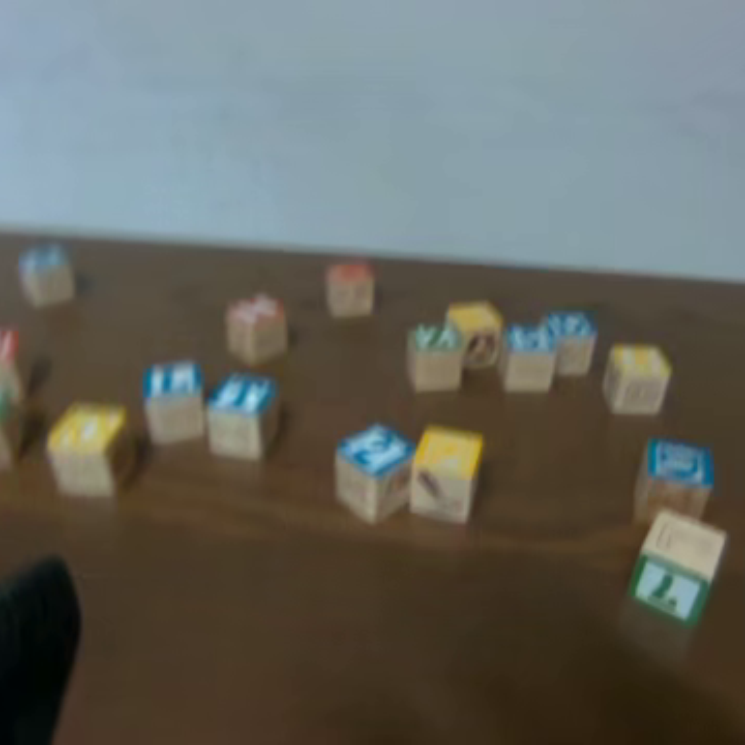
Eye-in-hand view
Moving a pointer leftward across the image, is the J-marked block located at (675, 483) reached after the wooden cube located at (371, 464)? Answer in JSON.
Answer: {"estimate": "no"}
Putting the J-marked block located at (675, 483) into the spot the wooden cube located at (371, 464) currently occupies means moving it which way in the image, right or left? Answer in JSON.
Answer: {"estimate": "left"}
